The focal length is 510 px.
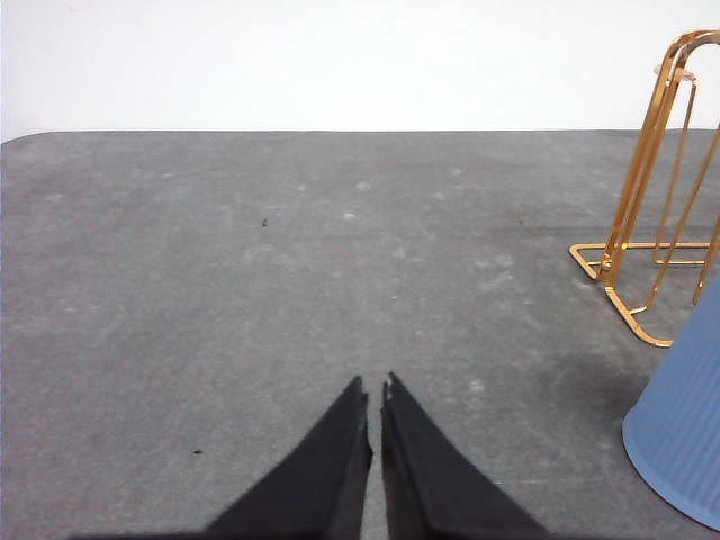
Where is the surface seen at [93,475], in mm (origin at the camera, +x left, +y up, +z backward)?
(130, -95, -237)

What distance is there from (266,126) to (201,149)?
0.103m

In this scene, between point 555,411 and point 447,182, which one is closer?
point 555,411

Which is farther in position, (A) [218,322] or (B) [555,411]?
(A) [218,322]

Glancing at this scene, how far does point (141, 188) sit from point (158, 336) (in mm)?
256

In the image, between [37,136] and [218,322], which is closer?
[218,322]

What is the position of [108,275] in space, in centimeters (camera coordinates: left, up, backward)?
(19.8, -0.4, -38.2)

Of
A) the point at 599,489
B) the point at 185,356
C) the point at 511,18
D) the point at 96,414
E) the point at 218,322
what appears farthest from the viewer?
the point at 511,18

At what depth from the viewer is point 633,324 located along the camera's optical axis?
1.111 ft

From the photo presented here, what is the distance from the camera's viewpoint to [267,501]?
74 millimetres

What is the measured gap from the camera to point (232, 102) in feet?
2.208

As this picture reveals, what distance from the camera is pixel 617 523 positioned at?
0.223 m

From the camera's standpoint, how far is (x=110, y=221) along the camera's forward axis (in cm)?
45.7

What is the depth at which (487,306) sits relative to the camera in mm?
356

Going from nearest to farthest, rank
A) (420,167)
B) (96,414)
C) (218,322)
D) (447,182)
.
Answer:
1. (96,414)
2. (218,322)
3. (447,182)
4. (420,167)

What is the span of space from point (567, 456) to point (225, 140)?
0.560 m

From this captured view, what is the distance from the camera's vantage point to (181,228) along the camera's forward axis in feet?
1.470

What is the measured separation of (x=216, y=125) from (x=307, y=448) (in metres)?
0.669

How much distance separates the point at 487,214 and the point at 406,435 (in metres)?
0.413

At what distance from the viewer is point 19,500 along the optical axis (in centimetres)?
22.5

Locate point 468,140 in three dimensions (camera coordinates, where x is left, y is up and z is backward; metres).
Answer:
(-0.124, 0.170, -0.675)

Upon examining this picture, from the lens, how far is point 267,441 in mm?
255

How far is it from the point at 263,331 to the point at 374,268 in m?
0.107
